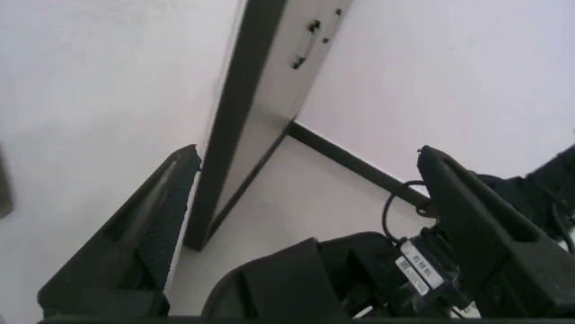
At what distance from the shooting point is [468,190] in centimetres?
9.8

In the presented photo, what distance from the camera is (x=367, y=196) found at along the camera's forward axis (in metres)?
1.255

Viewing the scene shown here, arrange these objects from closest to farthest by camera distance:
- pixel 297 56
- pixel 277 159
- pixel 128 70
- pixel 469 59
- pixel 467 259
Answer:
1. pixel 467 259
2. pixel 128 70
3. pixel 297 56
4. pixel 469 59
5. pixel 277 159

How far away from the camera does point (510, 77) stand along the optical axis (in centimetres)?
86.6

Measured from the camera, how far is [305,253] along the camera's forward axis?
0.270 metres

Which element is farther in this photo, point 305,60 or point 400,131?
point 400,131

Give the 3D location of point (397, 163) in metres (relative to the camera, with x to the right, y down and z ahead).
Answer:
(0.440, -0.003, 1.147)

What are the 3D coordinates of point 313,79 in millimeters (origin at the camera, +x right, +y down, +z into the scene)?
(98, -301, 1046)

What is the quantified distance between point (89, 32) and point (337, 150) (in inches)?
43.72

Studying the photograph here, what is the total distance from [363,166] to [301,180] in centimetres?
27.3

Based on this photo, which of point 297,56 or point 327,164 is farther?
point 327,164

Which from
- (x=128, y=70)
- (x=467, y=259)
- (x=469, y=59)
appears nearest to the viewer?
(x=467, y=259)

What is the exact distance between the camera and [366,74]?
1.011 m

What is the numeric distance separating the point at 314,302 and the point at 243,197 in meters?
0.746

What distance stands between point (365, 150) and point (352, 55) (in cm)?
37.3

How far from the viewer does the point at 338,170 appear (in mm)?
1274

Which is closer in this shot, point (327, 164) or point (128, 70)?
point (128, 70)

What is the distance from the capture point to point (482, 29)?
2.719 ft

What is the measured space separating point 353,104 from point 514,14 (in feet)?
1.682

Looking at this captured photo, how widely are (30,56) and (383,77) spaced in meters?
1.010

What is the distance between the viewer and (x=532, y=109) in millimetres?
890

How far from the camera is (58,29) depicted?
131 mm

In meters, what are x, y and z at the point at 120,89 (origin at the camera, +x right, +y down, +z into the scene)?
(-0.102, -0.046, 0.180)
